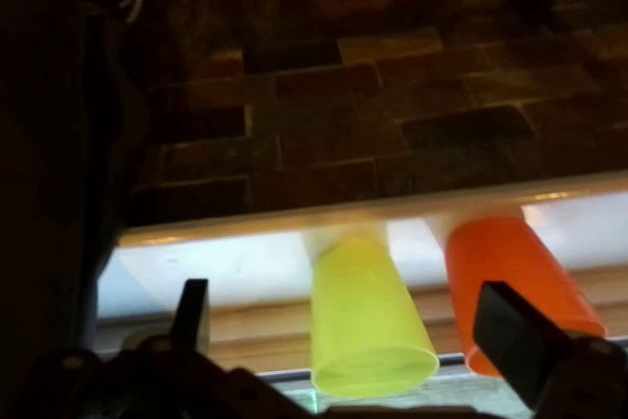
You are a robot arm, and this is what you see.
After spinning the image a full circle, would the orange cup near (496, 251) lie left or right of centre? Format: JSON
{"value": "right"}
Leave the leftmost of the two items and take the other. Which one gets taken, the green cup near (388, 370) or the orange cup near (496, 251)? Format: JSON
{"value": "the orange cup"}
